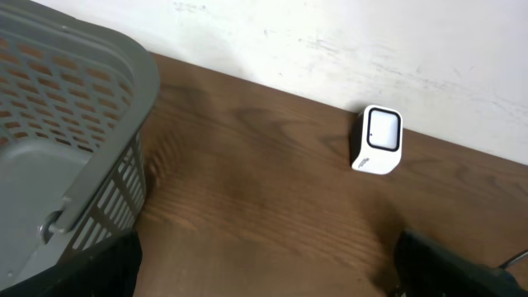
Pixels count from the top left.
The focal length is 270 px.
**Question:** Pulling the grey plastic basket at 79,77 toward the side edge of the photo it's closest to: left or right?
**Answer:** left

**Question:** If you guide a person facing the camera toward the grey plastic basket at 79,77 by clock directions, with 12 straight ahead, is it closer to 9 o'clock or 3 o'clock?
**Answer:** 3 o'clock

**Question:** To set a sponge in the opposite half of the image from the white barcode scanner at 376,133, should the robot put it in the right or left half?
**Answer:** left

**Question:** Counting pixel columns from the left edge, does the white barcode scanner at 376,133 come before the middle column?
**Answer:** no

